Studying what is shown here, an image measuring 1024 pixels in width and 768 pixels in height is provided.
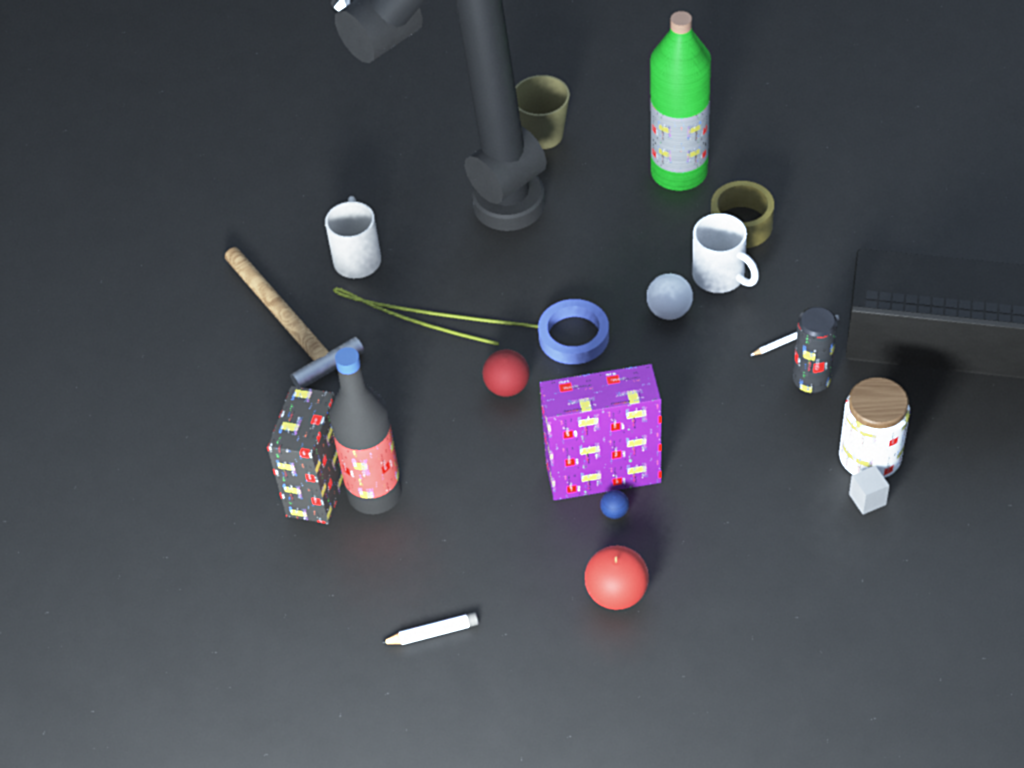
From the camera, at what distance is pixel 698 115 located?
2.856 metres

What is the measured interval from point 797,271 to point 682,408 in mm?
307

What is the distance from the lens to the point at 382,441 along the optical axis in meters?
2.526

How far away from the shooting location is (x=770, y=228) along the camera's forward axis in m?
2.894

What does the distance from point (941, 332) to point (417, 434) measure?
737mm

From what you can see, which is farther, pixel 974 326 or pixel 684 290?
pixel 684 290

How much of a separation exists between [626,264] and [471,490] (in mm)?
462

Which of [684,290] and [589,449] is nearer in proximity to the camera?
[589,449]

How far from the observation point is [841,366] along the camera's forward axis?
2.745m

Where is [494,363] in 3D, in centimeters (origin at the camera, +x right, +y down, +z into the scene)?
(-2.5, -2.9, 270.6)

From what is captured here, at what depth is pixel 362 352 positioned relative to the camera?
2.800 meters

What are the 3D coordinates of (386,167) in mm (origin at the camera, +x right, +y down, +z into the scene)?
(-198, -342, 3040)

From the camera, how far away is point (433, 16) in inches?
127.94

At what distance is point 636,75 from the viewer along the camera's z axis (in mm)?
3133

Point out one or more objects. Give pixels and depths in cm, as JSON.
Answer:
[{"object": "block", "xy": [869, 489], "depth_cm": 255.9}, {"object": "cup", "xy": [543, 108], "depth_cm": 306.1}]

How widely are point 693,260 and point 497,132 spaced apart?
34.4 centimetres

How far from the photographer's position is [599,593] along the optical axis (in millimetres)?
2479

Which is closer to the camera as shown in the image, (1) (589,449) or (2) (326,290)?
(1) (589,449)
